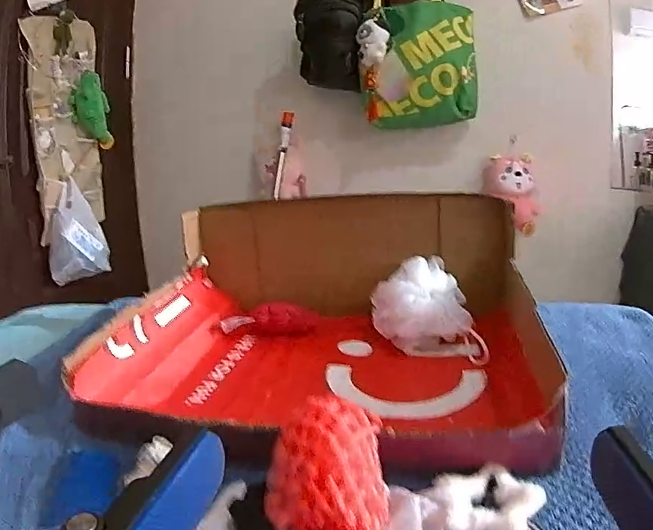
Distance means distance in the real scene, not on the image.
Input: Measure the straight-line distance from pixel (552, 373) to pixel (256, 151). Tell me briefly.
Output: About 1393 mm apart.
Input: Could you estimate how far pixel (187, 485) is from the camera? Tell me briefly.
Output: 89 mm, roughly.
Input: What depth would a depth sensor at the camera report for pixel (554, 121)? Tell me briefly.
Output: 1197 mm.
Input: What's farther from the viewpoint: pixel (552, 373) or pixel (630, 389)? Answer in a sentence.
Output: Pixel (630, 389) is the farther one.
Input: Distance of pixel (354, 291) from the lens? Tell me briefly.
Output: Roughly 494 mm.
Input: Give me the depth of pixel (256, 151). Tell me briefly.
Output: 1500 mm or so.
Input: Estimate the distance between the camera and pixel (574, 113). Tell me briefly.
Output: About 1170 mm from the camera.
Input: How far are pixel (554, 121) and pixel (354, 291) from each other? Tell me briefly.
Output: About 1072 mm.
